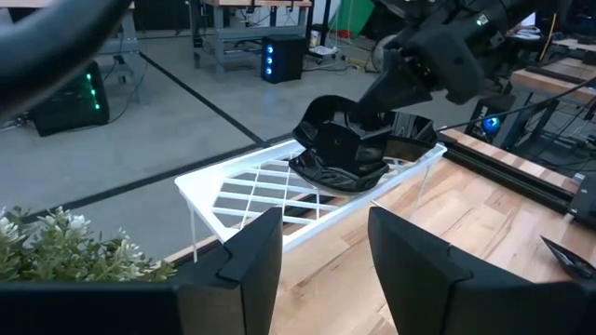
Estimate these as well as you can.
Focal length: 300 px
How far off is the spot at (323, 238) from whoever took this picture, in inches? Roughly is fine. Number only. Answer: 19
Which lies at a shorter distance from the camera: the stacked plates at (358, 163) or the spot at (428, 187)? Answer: stacked plates at (358, 163)
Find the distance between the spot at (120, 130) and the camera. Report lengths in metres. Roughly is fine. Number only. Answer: 2.36
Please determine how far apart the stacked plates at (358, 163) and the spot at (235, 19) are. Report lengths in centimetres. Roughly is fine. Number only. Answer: 424
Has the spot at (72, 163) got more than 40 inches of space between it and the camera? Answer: yes
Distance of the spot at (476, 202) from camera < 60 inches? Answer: yes
